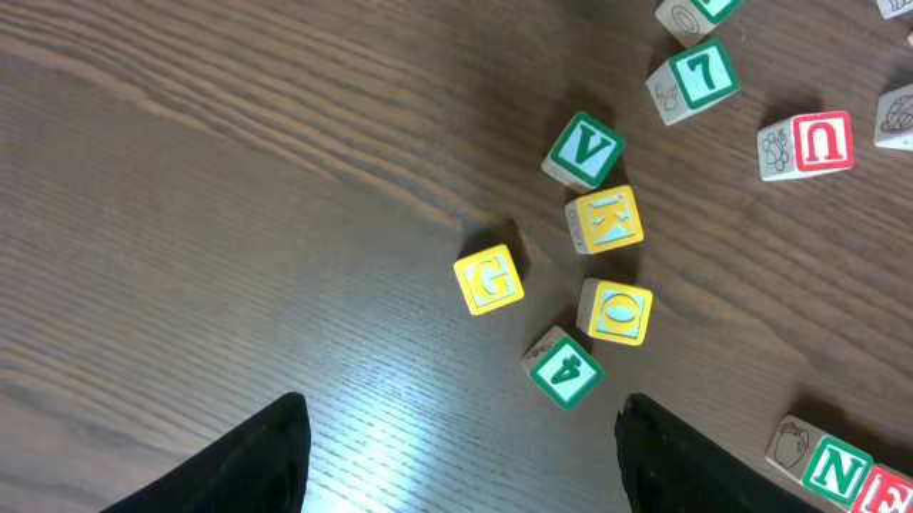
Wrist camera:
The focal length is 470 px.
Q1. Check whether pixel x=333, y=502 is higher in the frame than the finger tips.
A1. no

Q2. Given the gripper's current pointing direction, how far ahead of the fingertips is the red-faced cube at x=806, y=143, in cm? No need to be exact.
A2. 17cm

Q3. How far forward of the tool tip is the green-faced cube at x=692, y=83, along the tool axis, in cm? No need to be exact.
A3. 18cm

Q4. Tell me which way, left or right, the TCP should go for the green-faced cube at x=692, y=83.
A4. right

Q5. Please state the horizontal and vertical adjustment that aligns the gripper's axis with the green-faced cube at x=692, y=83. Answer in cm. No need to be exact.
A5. 12cm to the right and 5cm up

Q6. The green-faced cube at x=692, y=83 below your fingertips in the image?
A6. no

